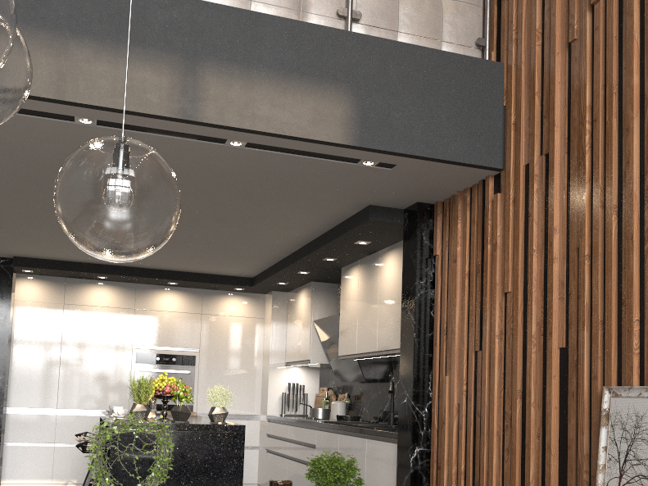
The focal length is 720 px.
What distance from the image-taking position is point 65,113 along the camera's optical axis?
3.46 metres

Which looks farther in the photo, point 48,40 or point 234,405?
point 234,405

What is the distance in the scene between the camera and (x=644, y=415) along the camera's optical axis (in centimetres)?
276

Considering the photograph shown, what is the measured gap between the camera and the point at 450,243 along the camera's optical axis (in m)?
4.49

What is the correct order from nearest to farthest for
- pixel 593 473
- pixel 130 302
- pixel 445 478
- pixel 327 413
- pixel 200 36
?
pixel 593 473, pixel 200 36, pixel 445 478, pixel 327 413, pixel 130 302

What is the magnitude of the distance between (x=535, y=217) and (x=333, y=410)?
13.0ft

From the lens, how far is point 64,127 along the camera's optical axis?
3.64m

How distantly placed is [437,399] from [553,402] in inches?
46.7

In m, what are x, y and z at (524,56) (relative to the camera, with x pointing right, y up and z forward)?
(1.06, 0.97, 3.99)

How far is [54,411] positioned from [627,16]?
6428 mm

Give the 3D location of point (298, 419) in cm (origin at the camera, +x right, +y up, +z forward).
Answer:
(-24, -169, 674)

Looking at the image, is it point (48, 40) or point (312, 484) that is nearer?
point (48, 40)

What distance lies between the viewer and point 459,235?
4394mm

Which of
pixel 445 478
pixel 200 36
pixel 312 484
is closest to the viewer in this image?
pixel 200 36

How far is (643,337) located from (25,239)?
5210mm

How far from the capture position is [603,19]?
11.2 feet

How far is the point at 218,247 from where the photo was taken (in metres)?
6.33

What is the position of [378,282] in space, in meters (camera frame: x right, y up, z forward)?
(0.43, -0.31, 5.69)

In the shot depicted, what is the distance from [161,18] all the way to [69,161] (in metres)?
2.41

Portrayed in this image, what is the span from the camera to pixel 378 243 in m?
5.49

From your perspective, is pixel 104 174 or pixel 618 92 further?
pixel 618 92

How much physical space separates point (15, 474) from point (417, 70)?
5835mm

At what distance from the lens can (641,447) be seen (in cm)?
274
